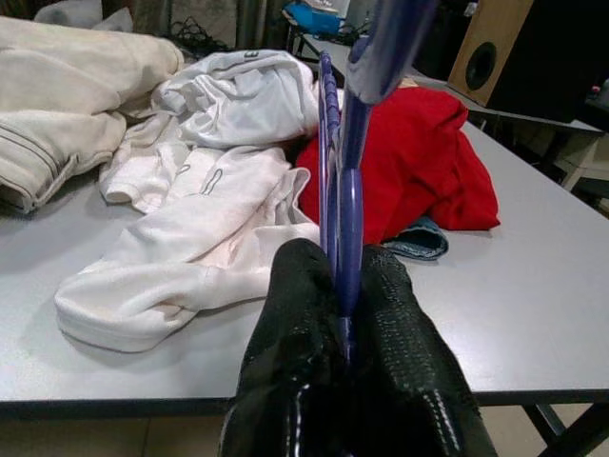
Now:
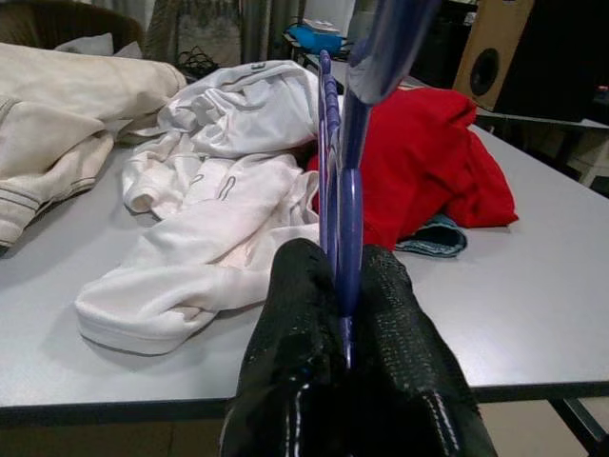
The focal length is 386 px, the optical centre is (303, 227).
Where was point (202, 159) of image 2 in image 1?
[189, 148]
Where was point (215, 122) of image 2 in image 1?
[205, 110]
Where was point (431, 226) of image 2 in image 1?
[414, 229]
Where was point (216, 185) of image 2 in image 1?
[202, 177]
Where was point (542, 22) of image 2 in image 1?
[542, 20]
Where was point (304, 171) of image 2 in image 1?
[292, 167]
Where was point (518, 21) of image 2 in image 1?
[517, 17]
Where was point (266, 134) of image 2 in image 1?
[256, 126]
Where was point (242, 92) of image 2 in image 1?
[233, 81]
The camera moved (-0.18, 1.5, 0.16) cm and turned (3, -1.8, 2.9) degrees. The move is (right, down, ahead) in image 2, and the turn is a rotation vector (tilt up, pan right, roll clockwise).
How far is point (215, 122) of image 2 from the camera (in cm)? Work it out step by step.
Same point in image 1: (205, 110)
Lens distortion: small
Corrected for the turn = (205, 110) rotated by (-3, 1.8, -2.9) degrees = (214, 137)
Shift in y = 137 - 122 = 15 px
Pixels from centre = 137 - 227 = -90 px
Depth = (focal length * move down - pixels from centre * move ahead) / shift = (386 * 1.5 - (-90) * 0.16) / 15 = (579 - (-14.4)) / 15 = 593.4 / 15 = 39.6 cm
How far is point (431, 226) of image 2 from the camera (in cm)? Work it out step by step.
Same point in image 1: (414, 229)
Lens distortion: small
Corrected for the turn = (414, 229) rotated by (-3, 1.8, -2.9) degrees = (428, 243)
Shift in y = 243 - 226 = 17 px
Pixels from centre = 243 - 227 = 16 px
Depth = (focal length * move down - pixels from centre * move ahead) / shift = (386 * 1.5 - 16 * 0.16) / 17 = (579 - 2.56) / 17 = 576.44 / 17 = 33.9 cm
